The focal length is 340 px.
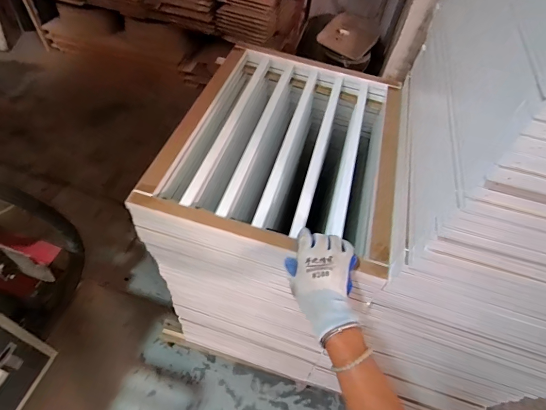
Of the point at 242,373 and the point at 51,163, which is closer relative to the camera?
the point at 242,373

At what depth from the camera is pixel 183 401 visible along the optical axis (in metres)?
1.321

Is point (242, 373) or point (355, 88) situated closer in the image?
point (355, 88)

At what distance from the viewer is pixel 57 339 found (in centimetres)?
145.2

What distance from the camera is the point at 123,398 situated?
1300 millimetres

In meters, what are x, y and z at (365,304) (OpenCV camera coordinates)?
(0.173, 0.187, 0.647)

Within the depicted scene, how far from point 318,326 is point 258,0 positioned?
2.087 metres

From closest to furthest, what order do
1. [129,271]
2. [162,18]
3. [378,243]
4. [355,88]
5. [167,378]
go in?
[378,243] → [355,88] → [167,378] → [129,271] → [162,18]

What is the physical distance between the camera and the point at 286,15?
234.8 centimetres

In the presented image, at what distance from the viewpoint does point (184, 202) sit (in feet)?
2.039

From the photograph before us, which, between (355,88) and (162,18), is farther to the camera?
(162,18)

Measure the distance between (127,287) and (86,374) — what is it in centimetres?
37.0

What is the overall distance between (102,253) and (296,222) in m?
1.324

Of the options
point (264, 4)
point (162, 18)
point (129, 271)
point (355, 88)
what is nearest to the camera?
point (355, 88)

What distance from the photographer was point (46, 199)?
5.808 ft

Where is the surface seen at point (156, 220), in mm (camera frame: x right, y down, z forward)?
(-220, 29, 648)

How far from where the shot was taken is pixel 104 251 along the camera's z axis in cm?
162.2

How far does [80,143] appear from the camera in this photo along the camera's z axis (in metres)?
2.340

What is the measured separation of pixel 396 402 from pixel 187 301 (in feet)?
2.544

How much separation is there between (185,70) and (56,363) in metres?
2.030

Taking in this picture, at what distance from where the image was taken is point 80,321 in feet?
4.878

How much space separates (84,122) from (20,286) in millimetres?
1542

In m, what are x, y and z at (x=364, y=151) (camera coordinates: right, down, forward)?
(0.277, -0.161, 1.047)
